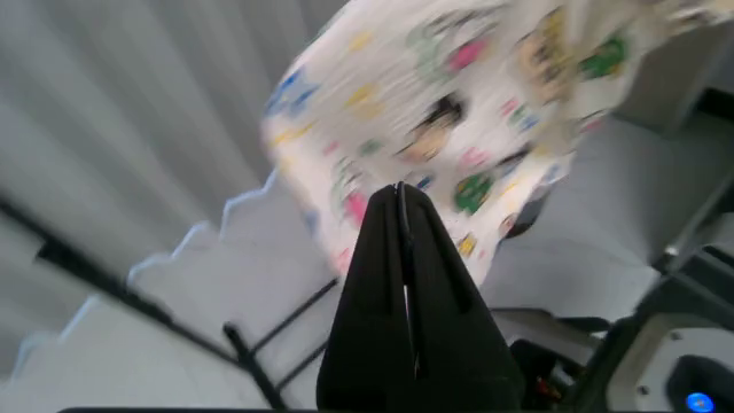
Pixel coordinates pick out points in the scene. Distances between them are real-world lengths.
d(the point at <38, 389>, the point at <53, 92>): 0.92 m
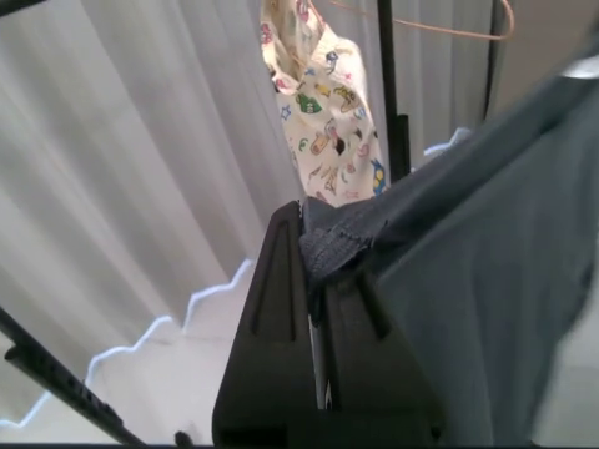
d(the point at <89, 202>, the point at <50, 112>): 0.27 m
